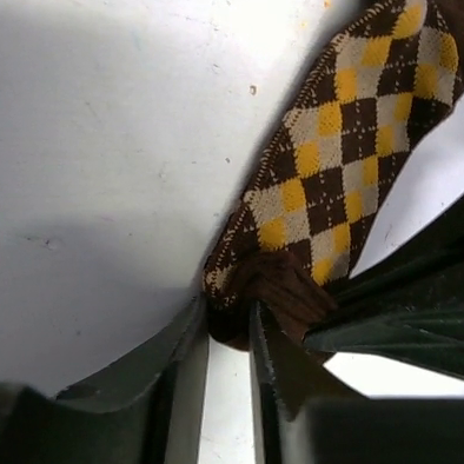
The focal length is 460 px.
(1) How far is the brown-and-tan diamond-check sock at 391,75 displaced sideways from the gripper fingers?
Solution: Right: 6 cm
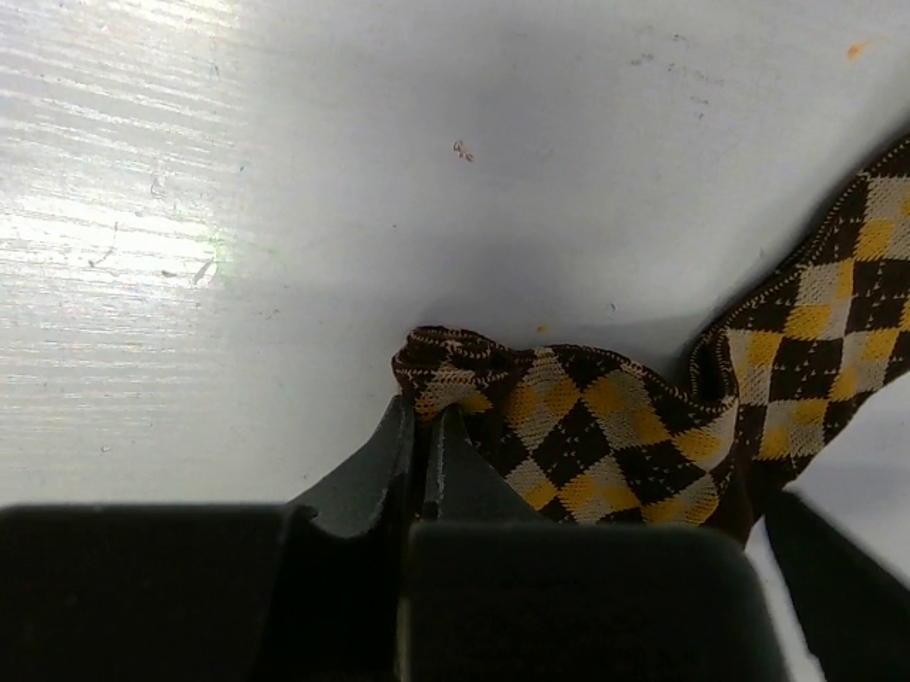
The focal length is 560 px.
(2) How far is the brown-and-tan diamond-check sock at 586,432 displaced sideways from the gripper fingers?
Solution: Right: 5 cm
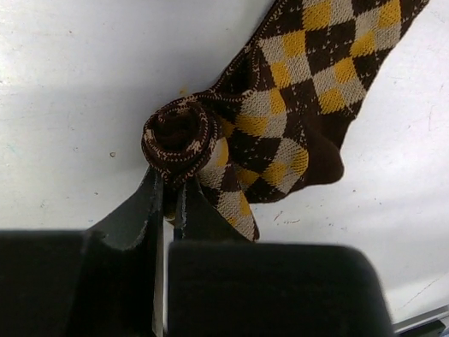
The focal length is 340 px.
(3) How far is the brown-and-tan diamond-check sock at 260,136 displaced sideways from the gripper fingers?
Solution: Right: 4 cm
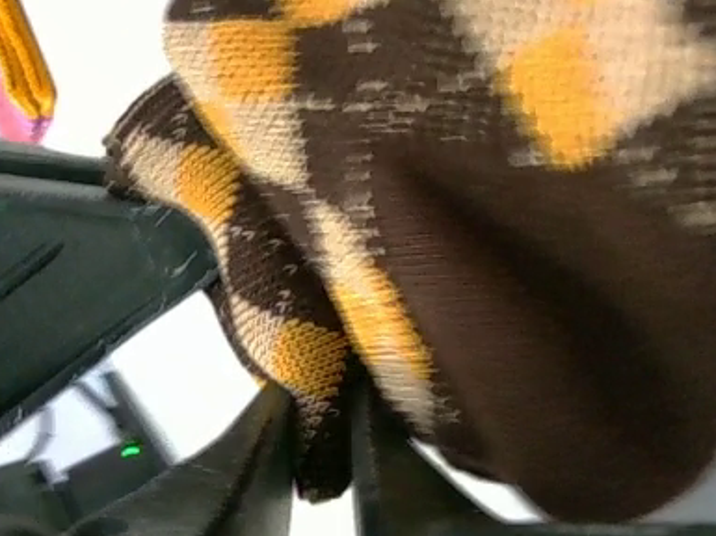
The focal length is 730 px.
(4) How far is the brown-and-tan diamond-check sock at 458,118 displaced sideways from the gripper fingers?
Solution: Right: 2 cm
